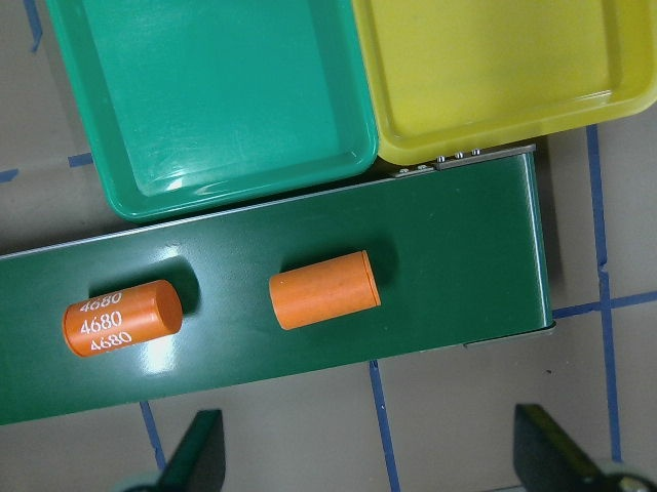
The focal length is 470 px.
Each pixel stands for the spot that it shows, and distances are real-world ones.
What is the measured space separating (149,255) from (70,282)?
7.4 centimetres

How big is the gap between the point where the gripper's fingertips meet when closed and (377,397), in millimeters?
352

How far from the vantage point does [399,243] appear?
1.296 feet

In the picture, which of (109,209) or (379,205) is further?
(109,209)

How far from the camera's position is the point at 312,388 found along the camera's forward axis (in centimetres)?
49.4

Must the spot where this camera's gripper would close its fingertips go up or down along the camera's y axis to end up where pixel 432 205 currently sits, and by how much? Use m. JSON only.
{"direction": "up", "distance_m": 0.091}

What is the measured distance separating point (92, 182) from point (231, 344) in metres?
0.209

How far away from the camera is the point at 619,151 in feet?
1.451

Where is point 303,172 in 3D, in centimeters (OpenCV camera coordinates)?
(-2.8, -6.3, 42.8)

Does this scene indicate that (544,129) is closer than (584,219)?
Yes

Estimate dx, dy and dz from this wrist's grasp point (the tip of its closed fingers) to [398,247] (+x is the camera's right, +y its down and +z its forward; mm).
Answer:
(43, -56, 236)

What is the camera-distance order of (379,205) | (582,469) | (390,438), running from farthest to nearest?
(390,438) → (379,205) → (582,469)

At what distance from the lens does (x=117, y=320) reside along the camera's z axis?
380mm

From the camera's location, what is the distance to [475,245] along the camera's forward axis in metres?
0.394

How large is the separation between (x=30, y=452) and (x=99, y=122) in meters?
0.367

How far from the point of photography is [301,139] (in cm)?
43.8

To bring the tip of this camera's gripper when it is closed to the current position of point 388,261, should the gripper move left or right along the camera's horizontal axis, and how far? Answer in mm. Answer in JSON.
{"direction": "right", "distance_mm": 35}

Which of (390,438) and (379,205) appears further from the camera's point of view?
(390,438)

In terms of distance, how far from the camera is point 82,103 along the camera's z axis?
418mm

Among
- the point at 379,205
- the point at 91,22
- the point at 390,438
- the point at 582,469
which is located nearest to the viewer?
the point at 582,469

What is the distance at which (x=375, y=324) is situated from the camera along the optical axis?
40.8 centimetres

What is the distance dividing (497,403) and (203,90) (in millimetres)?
427

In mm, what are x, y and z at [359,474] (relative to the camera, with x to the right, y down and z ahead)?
(28, 251, 514)

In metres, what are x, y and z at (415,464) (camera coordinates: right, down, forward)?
(0.087, 0.240, 0.511)

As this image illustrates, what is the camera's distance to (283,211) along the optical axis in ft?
1.288

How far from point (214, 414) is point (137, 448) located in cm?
44.2

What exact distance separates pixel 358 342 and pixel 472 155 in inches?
7.25
